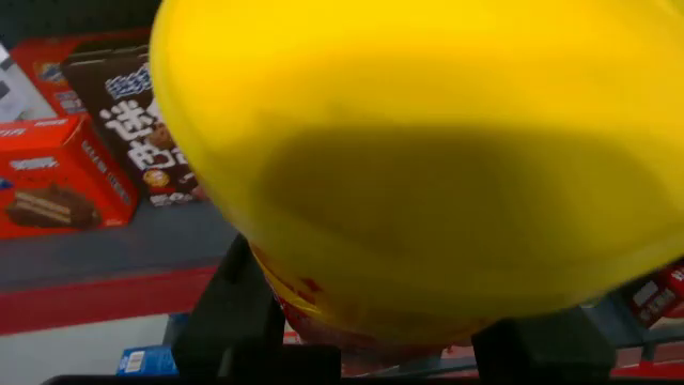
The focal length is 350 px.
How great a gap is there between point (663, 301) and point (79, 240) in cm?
83.7

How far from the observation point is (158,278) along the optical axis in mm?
293

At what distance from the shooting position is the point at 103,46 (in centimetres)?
26.2

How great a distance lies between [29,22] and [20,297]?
12.64 inches

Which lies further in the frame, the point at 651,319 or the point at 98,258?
the point at 651,319

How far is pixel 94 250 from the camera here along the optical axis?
31.4 cm

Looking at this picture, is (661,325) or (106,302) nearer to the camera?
(106,302)

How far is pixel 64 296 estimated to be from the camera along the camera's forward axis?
0.292 metres

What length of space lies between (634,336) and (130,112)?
0.857 m

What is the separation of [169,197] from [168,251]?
57 mm

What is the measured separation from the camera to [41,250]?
31.6 cm

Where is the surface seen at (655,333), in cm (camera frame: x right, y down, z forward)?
(57.5, 25.1, 65.3)

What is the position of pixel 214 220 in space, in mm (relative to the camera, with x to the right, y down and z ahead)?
(-118, 23, 329)

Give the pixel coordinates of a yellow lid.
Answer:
[429,160]

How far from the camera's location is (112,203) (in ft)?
1.041

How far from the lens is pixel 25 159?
0.887 feet

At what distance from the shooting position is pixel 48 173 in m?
0.282

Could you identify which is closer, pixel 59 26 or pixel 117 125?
pixel 117 125
